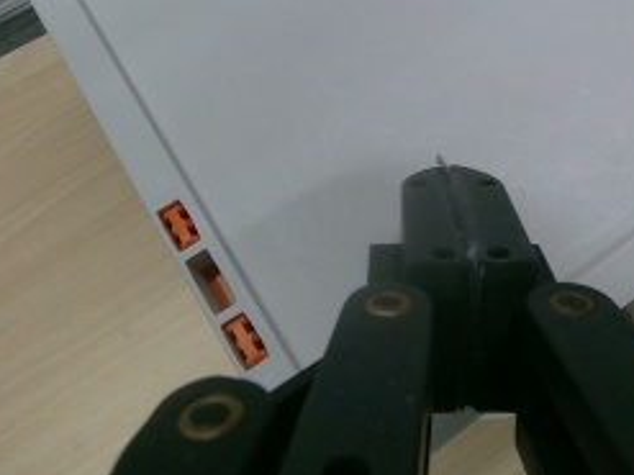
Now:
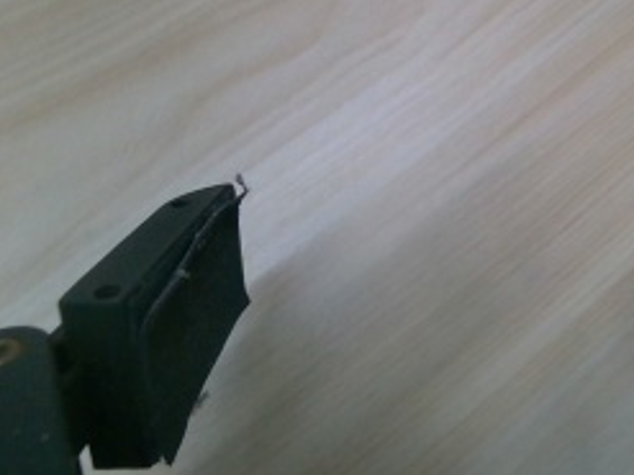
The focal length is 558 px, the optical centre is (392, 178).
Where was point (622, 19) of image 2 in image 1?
out of view
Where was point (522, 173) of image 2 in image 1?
out of view
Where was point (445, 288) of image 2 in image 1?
out of view
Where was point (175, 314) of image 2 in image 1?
on the gripper
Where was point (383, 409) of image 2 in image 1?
out of view
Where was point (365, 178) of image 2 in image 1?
out of view
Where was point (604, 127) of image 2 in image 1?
out of view
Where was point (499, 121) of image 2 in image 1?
out of view
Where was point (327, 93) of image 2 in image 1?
out of view
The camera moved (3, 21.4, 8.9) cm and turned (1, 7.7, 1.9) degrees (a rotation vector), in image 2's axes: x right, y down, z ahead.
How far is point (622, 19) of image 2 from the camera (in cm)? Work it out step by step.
Match in image 1: out of view, so can't triangulate
Depth by eye ≈ 16.0 cm
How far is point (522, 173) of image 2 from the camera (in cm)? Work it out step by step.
Match in image 1: out of view, so can't triangulate
Depth by eye ≈ 13.9 cm
